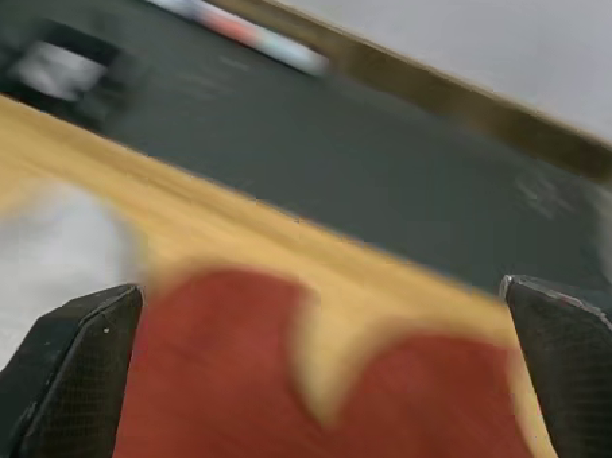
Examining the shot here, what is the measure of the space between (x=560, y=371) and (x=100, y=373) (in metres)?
0.074

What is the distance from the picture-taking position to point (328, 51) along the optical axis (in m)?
1.094

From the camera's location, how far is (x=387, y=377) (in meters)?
0.194

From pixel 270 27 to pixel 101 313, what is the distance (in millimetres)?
1123

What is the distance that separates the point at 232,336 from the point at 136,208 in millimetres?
73

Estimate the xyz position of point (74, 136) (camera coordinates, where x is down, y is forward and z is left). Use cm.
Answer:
(-4.4, 24.3, 10.9)

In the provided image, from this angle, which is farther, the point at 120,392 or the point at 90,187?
the point at 90,187

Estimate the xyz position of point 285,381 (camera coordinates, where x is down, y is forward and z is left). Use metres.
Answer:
(0.056, 0.190, 0.008)

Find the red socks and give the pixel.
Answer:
[359, 443]

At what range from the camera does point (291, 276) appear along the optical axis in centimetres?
21.3

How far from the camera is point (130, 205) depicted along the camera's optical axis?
22.5cm

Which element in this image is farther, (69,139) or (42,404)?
(69,139)

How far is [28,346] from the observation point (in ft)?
0.229

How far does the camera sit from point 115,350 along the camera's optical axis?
0.283 ft

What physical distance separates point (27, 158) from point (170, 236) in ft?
0.265

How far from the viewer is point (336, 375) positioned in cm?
19.5

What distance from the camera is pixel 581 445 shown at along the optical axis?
3.17 inches

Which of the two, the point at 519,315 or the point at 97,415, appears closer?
the point at 97,415
